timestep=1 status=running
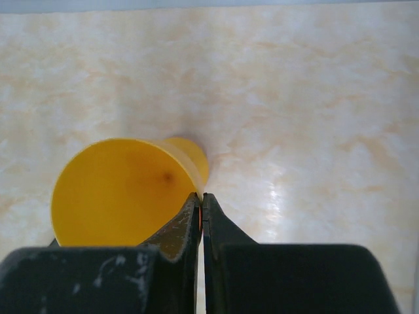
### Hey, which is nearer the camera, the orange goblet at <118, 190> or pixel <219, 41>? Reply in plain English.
Of the two, the orange goblet at <118, 190> and pixel <219, 41>, the one nearest the camera is the orange goblet at <118, 190>.

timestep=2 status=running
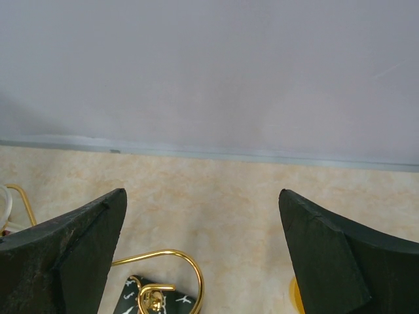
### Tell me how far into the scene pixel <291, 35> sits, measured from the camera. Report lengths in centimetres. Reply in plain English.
The distance from the camera to pixel <291, 35> comes out to 29.2 centimetres.

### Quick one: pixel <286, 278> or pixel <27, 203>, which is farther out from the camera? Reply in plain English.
When pixel <27, 203> and pixel <286, 278> are compared by camera distance, the farther is pixel <27, 203>.

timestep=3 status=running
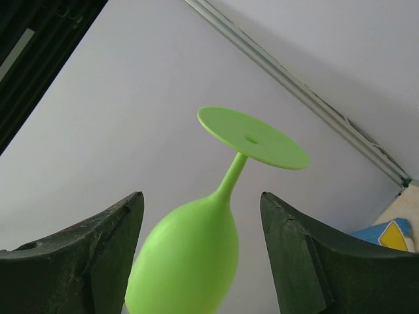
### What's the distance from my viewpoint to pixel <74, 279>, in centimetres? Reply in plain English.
Along the camera's viewing axis, pixel <74, 279> is 6.7 centimetres out.

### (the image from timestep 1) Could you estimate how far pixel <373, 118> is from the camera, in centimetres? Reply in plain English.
The distance from the camera to pixel <373, 118> is 29.0 centimetres.

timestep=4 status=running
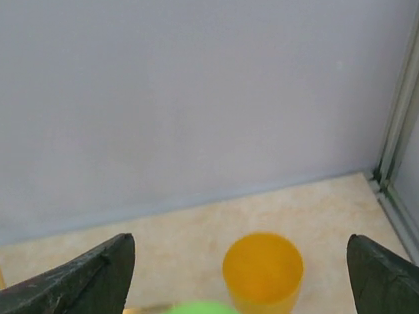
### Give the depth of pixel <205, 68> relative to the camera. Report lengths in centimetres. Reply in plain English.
The camera depth at pixel <205, 68> is 52.4 centimetres.

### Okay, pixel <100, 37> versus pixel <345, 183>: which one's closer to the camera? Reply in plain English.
Measured from the camera, the closer of pixel <100, 37> and pixel <345, 183> is pixel <100, 37>.

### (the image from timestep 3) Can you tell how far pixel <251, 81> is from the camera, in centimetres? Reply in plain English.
The distance from the camera to pixel <251, 81> is 68.0 centimetres.

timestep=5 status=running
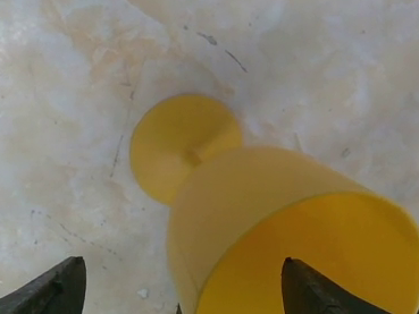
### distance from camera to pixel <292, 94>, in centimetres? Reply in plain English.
Seen from the camera, pixel <292, 94> lies at a depth of 30.0 centimetres.

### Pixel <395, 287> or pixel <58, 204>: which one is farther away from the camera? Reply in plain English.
Seen from the camera, of pixel <395, 287> and pixel <58, 204> the further one is pixel <58, 204>.

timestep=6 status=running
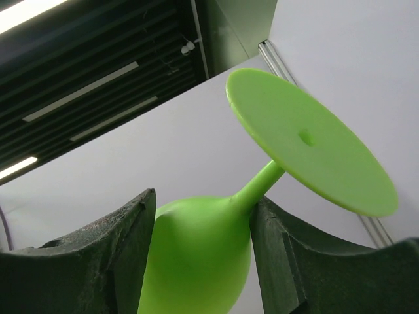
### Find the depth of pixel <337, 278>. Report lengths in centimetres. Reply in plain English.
The image puts pixel <337, 278> at a depth of 5.2 centimetres.

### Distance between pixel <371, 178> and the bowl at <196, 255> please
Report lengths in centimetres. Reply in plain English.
Measured in 3D, the distance from pixel <371, 178> to the bowl at <196, 255> is 8.4 centimetres.

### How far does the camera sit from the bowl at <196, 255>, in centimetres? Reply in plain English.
The distance from the camera to the bowl at <196, 255> is 12.6 centimetres.

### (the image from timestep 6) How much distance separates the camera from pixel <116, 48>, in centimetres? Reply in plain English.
The range from the camera to pixel <116, 48> is 208.5 centimetres.

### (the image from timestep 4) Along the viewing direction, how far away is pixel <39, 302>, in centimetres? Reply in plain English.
The distance between the lens and pixel <39, 302> is 8.5 centimetres.

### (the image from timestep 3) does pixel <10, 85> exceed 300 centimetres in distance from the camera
nope

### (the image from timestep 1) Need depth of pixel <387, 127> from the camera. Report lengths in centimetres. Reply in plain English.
Pixel <387, 127> sits 29.0 centimetres from the camera.

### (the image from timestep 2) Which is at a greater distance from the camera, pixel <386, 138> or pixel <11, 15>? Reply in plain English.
Of pixel <386, 138> and pixel <11, 15>, the one sitting further away is pixel <386, 138>.

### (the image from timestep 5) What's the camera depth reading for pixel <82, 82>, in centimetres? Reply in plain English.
Pixel <82, 82> sits 25.7 centimetres from the camera.

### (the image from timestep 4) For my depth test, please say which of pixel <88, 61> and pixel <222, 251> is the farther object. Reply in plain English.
Seen from the camera, of pixel <88, 61> and pixel <222, 251> the further one is pixel <222, 251>.

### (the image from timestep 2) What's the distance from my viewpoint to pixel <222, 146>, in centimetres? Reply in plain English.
Judging by eye, pixel <222, 146> is 55.4 centimetres from the camera.

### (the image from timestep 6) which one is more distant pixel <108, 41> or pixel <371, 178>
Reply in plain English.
Seen from the camera, of pixel <108, 41> and pixel <371, 178> the further one is pixel <108, 41>.

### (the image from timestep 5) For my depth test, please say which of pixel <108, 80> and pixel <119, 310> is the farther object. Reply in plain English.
Of pixel <108, 80> and pixel <119, 310>, the one farther from the camera is pixel <119, 310>.

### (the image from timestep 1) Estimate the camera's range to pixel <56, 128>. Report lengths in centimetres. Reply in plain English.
The image puts pixel <56, 128> at a depth of 32.6 centimetres.

